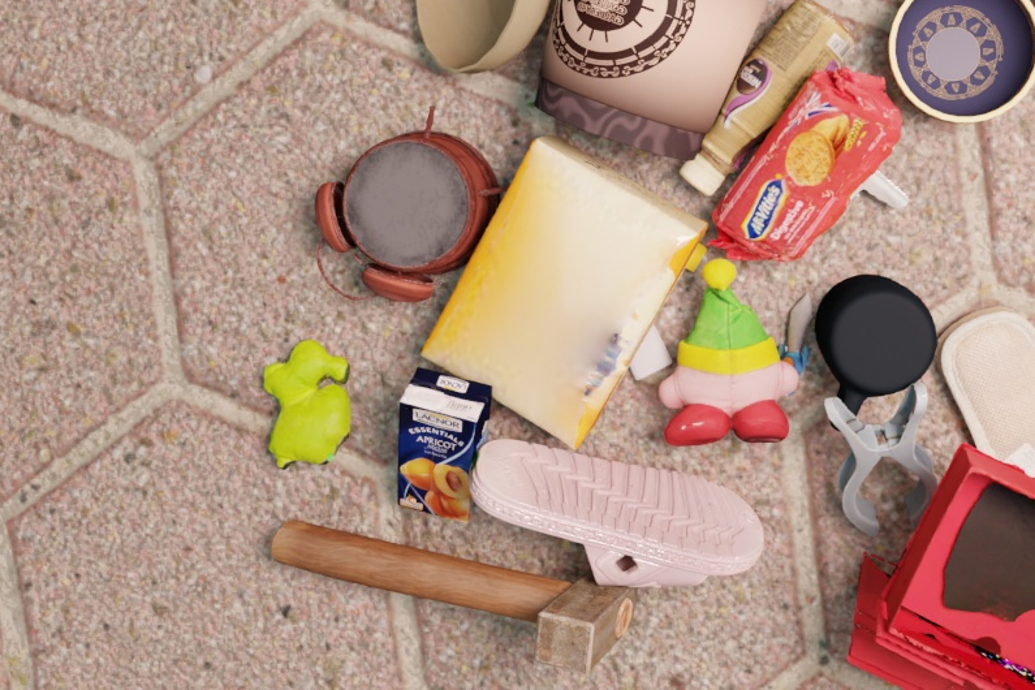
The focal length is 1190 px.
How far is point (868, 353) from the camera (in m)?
0.863
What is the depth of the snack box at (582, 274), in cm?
91.4
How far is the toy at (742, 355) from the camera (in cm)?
91.9
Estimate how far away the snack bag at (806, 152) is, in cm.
89.2
